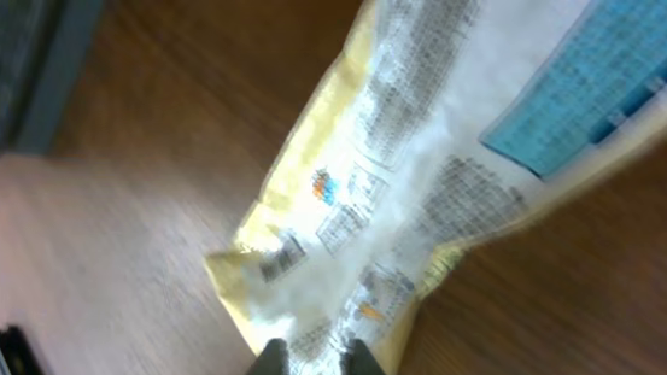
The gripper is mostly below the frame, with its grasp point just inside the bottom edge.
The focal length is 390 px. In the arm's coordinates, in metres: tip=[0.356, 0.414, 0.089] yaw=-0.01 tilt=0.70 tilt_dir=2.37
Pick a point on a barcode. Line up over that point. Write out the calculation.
Barcode: pixel (275, 265)
Going straight down, the gripper lands at: (369, 329)
Error right in the picture ~ -0.071 m
Error up in the picture ~ 0.013 m
Picture right, in the arm's axes = (cos(yaw), sin(yaw)) = (cos(-0.01), sin(-0.01)) = (1.000, -0.010)
Picture up, in the arm's axes = (-sin(yaw), cos(yaw)) = (0.010, 1.000)
Move = error right * picture right + error up * picture up = -0.071 * (1.000, -0.010) + 0.013 * (0.010, 1.000) = (-0.071, 0.014) m
Target = tip + move = (0.356, 0.414) + (-0.071, 0.014) = (0.285, 0.428) m
Distance to move = sqrt((-0.071)**2 + 0.014**2) = 0.072 m
Lined up before moving (within 0.02 m)? 0.072 >= 0.02, so no
